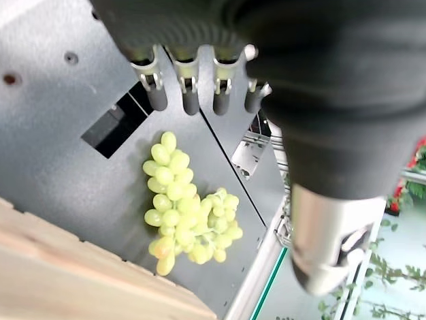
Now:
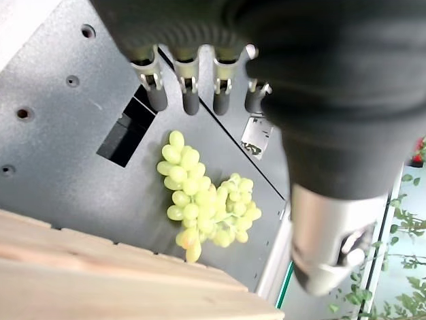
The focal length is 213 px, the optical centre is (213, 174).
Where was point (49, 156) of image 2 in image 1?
[27, 129]
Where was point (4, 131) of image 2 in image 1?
out of view
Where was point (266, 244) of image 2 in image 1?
[241, 270]
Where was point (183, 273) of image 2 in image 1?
[150, 286]
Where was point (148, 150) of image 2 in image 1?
[136, 146]
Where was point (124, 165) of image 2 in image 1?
[108, 156]
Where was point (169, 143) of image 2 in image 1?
[160, 142]
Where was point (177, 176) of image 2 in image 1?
[163, 177]
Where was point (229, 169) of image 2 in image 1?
[216, 183]
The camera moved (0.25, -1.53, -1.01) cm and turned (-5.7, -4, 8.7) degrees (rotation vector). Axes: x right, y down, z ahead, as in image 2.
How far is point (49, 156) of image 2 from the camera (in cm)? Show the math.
Same point in image 1: (27, 129)
Lens distortion: small
Corrected for the turn = (27, 129) rotated by (5.7, 4, -8.7) degrees = (43, 136)
Disparity in y = 136 - 156 = -20 px
Pixels from centre = 136 - 174 = -38 px
Depth = (focal length * move down - pixels from centre * move ahead) / disparity = (213 * (-1.53) - (-38) * (-1.01)) / (-20) = (-325.89 - 38.38) / (-20) = -364.27 / (-20) = 18.2 cm
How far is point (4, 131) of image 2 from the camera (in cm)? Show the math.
Same point in image 1: out of view, so can't triangulate
Depth by eye ~ 16.4 cm
